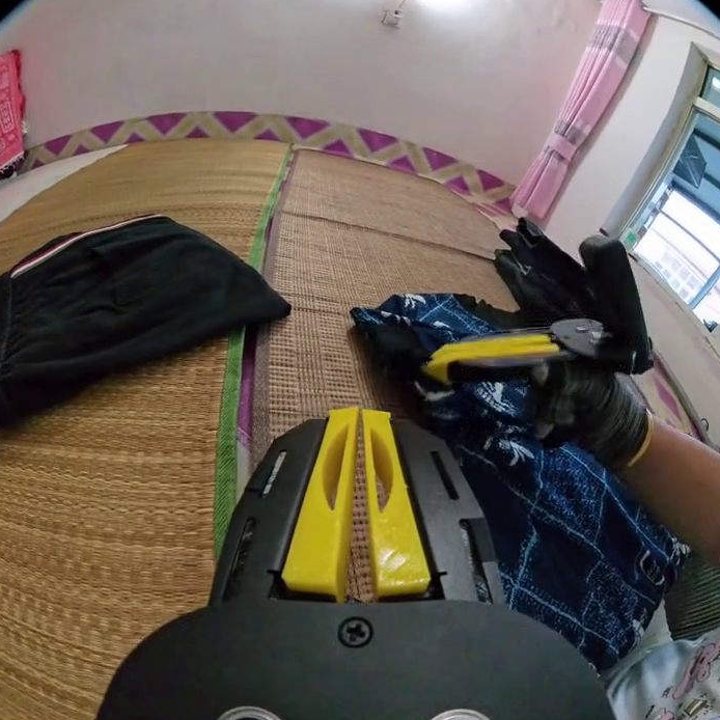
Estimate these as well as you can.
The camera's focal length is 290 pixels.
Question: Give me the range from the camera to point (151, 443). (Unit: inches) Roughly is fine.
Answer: Point (151, 443) sits about 10 inches away.

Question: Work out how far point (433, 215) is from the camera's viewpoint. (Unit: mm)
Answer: Maybe 1182 millimeters.

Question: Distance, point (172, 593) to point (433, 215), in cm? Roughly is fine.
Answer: About 139 centimeters apart.

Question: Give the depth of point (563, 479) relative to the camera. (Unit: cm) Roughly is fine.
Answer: Depth: 34 centimeters.

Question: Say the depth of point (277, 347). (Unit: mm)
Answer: I'd say 388 millimeters.

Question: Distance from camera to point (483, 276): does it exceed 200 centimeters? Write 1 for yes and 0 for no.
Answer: 0

